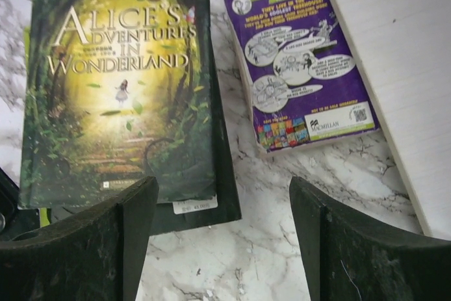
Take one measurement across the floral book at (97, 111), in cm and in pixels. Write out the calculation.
Actual span ≈ 15.7 cm
Opposite edges: (25, 111), (221, 111)
Apparent span = 221 − 25 = 196 px
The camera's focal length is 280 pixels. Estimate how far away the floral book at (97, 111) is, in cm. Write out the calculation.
Depth = focal length × actual span ÷ apparent span = 280 × 15.7 ÷ 196 = 22.4 cm
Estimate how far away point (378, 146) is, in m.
0.31
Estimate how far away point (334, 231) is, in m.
0.09
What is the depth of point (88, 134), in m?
0.22
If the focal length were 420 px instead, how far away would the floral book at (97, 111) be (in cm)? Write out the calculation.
Depth = focal length × actual span ÷ apparent span = 420 × 15.7 ÷ 196 = 33.6 cm
